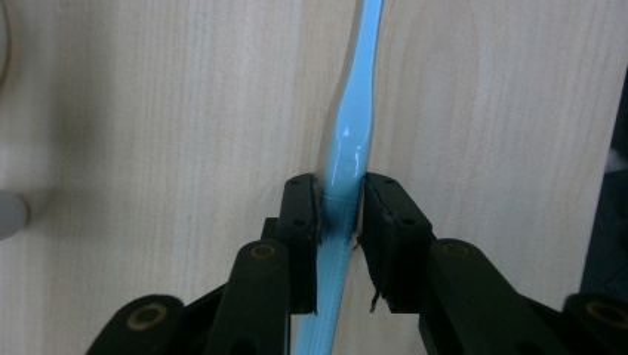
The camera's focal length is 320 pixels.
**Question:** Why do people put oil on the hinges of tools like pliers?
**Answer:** Oil reduces friction and helps prevent rust, so the hinge moves smoothly.

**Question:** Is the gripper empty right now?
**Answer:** No, it isn't

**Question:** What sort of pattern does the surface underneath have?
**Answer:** Pale wood grain

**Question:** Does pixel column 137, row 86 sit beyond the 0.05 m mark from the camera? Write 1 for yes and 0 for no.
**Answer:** 1

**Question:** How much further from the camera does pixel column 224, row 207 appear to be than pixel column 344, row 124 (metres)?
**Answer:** Roughly 0.022 m.

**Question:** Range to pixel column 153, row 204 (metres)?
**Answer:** Close to 0.111 m.

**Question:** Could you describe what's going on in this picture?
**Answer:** A black two-fingered gripper is closed around a slim blue handle above a pale wood-look surface. Parts of pale rounded objects peek in at the left edge, and a dark area shows along the right.

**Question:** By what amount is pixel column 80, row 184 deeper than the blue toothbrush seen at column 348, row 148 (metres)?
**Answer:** 0.022 m more distance.

